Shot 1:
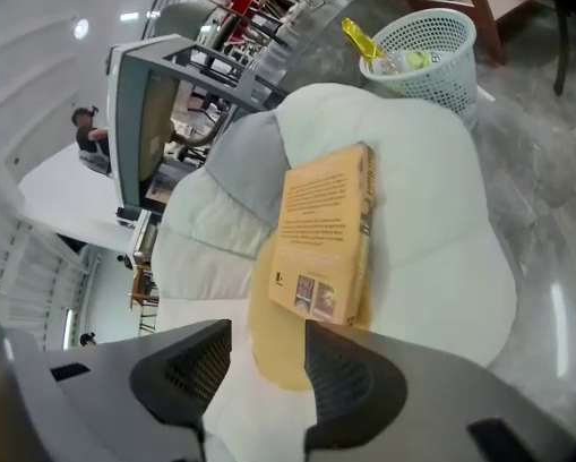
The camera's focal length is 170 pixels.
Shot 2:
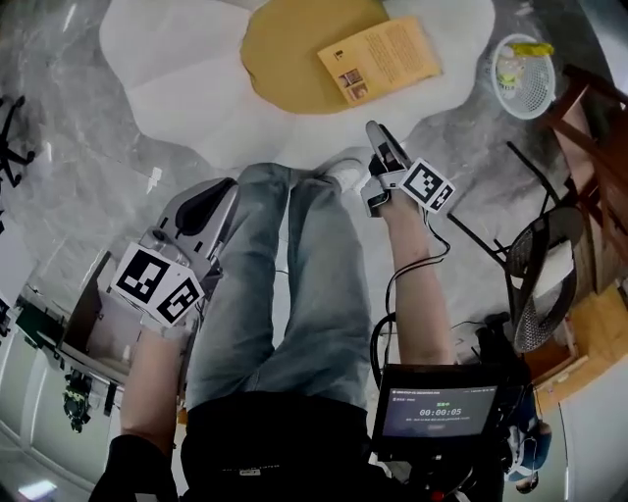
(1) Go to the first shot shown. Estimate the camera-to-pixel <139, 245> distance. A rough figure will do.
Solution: Roughly 1076 mm from the viewpoint.
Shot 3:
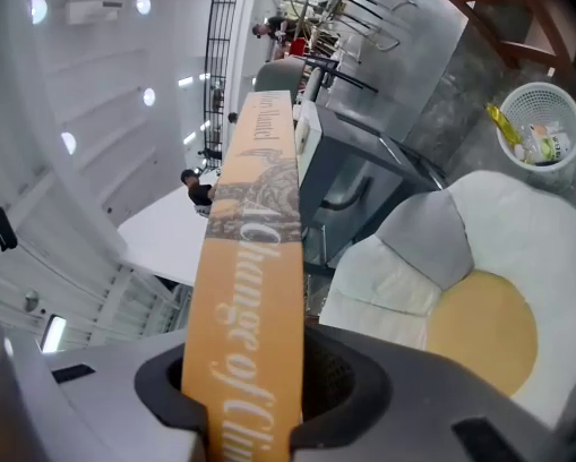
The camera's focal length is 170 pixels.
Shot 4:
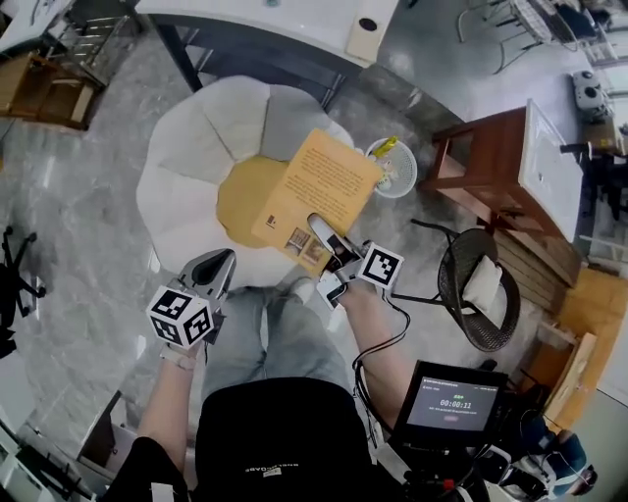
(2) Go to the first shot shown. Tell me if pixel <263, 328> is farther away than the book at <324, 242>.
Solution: Yes.
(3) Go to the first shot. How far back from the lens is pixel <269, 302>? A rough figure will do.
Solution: Maybe 368 mm.
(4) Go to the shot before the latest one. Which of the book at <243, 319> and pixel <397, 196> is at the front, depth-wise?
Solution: That would be the book at <243, 319>.
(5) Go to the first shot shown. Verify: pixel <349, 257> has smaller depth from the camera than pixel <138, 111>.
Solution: Yes.
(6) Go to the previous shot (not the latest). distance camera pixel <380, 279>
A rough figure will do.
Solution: The depth is 536 mm.
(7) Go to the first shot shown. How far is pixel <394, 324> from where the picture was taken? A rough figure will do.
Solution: That's 172 mm.
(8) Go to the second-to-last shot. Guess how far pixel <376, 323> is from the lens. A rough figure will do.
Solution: Roughly 526 mm.
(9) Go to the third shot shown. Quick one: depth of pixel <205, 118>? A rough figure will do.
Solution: That's 4907 mm.
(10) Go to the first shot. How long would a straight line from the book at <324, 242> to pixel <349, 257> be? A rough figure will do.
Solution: Around 40 mm, point to point.
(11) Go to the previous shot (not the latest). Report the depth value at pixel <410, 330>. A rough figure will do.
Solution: Pixel <410, 330> sits about 488 mm away.
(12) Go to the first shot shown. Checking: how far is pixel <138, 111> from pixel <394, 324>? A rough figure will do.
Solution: It's about 701 mm.
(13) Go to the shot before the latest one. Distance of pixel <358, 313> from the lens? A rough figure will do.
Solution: Roughly 562 mm from the viewpoint.
